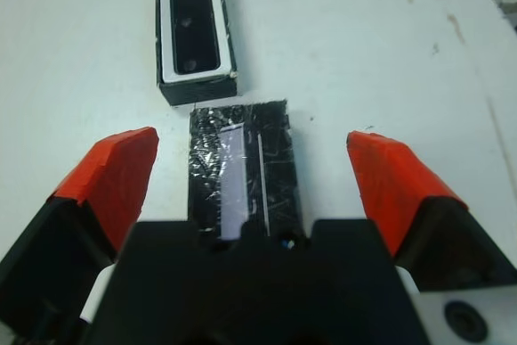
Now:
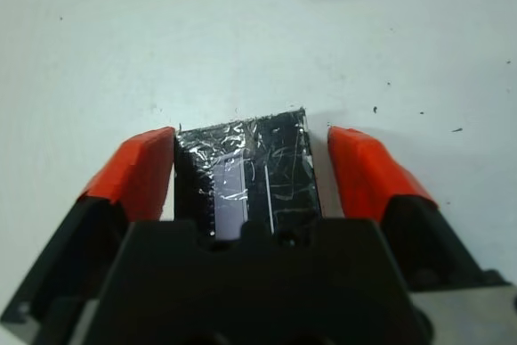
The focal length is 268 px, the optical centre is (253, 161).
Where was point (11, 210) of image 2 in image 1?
[35, 39]
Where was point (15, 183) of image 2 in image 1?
[38, 26]
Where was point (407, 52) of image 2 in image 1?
out of view
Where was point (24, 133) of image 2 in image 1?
[45, 2]
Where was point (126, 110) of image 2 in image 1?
out of view
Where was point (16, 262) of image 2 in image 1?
[39, 62]
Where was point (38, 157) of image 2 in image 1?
[57, 11]
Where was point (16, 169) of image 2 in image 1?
[39, 20]
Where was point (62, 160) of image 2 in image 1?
[75, 11]
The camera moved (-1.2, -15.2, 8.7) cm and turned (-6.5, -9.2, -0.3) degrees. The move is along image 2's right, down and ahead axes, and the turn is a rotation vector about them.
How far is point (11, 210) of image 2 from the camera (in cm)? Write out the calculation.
Same point in image 1: (35, 39)
Lens distortion: small
With the camera's turn undone = (35, 39) rotated by (6.5, 9.2, 0.3) degrees = (90, 15)
Shift in y = 15 - 210 = -195 px
Pixels from centre = 15 - 161 = -146 px
Depth = (focal length * move down - pixels from centre * move ahead) / shift = (268 * (-15.2) - (-146) * 8.7) / (-195) = (-4073.6 - (-1270.2)) / (-195) = -2803.4 / (-195) = 14.4 cm
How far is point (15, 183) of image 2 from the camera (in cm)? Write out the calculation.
Same point in image 1: (38, 26)
Lens distortion: small
With the camera's turn undone = (38, 26) rotated by (6.5, 9.2, 0.3) degrees = (91, 2)
Shift in y = 2 - 183 = -181 px
Pixels from centre = 2 - 161 = -159 px
Depth = (focal length * move down - pixels from centre * move ahead) / shift = (268 * (-15.2) - (-159) * 8.7) / (-181) = (-4073.6 - (-1383.3)) / (-181) = -2690.3 / (-181) = 14.9 cm
